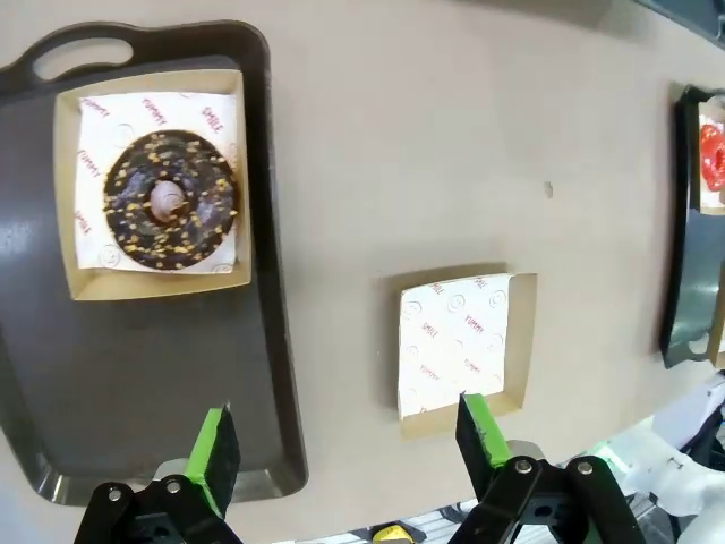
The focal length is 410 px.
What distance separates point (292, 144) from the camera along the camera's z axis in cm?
29.1

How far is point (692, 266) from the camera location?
427 mm

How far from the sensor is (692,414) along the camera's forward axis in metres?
1.556

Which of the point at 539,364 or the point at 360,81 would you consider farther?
the point at 539,364

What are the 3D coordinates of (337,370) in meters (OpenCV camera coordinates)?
(-0.016, 0.077, 0.346)

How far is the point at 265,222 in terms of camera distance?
0.924 ft

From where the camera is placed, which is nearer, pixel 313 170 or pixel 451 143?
pixel 313 170

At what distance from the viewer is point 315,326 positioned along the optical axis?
0.331 meters

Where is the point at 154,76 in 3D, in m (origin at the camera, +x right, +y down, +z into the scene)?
(-0.130, -0.132, 0.222)

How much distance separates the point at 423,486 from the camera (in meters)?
0.412

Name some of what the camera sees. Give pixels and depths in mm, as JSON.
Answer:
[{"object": "empty box", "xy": [465, 345], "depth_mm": 375}]

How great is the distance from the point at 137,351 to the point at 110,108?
0.188 m

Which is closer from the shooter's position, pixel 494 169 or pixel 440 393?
pixel 494 169

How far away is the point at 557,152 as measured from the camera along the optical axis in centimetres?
35.3

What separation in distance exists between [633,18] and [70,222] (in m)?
0.610

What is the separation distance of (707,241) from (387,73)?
51.4 centimetres

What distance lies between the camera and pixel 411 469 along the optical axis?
1.312ft

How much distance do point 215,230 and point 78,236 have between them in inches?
4.21
